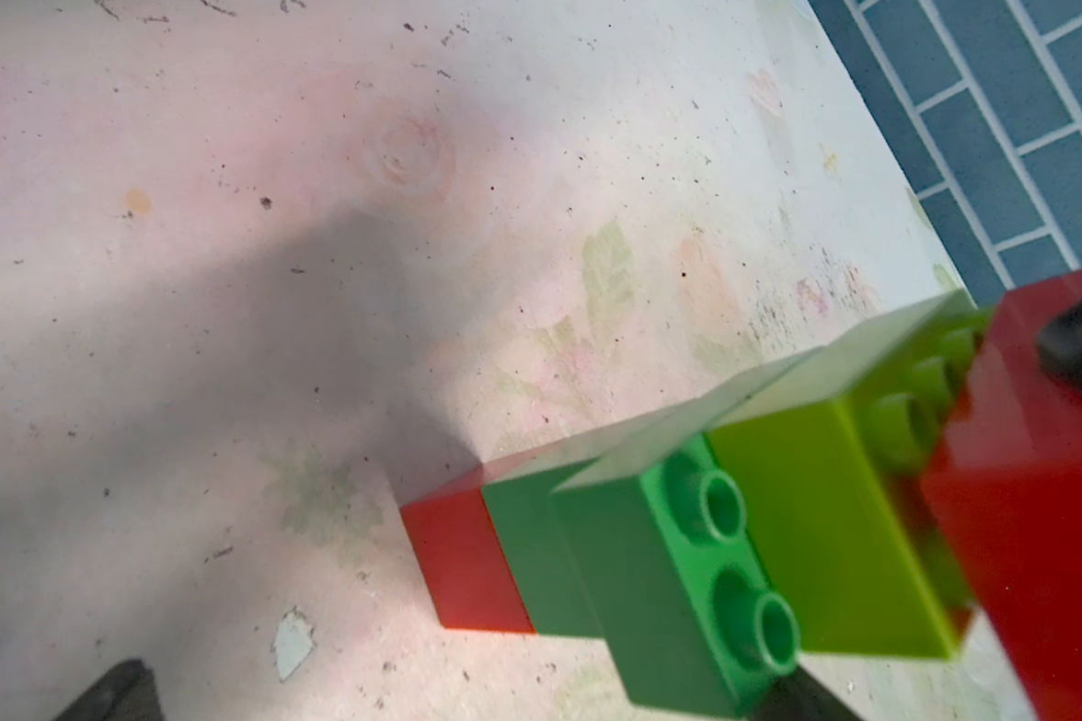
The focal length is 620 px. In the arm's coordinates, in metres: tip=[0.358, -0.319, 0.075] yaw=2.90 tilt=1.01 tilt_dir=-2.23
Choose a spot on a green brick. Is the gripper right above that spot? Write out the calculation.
Green brick: pixel (823, 448)
Spot straight below the gripper: (304, 645)
Error right in the image ≈ 0.025 m
Error up in the image ≈ 0.025 m
Image right, in the arm's axes = (cos(yaw), sin(yaw)) = (cos(2.90), sin(2.90)) = (-0.971, 0.239)
Image up, in the arm's axes = (-sin(yaw), cos(yaw)) = (-0.239, -0.971)
Move = error right × image right + error up × image up = 0.025 × (-0.971, 0.239) + 0.025 × (-0.239, -0.971) = (-0.030, -0.018) m
New position = tip + move = (0.358, -0.319) + (-0.030, -0.018) = (0.328, -0.337) m
Distance to move = √((-0.030)² + (-0.018)²) = 0.035 m
Lined up (within 0.02 m)? 0.035 ≥ 0.02, so no
